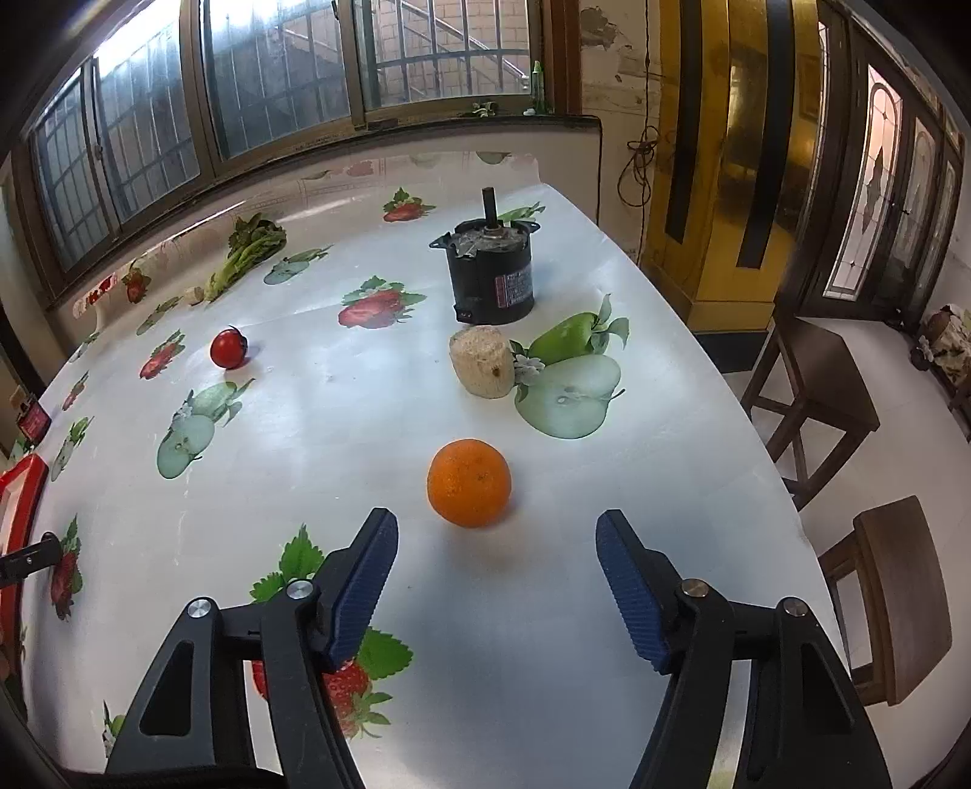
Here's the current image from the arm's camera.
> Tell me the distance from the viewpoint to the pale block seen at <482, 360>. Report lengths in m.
0.194 m.
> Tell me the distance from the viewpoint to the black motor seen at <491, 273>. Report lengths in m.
0.226 m.
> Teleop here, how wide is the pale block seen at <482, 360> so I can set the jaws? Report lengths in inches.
Maybe 1.3 in.
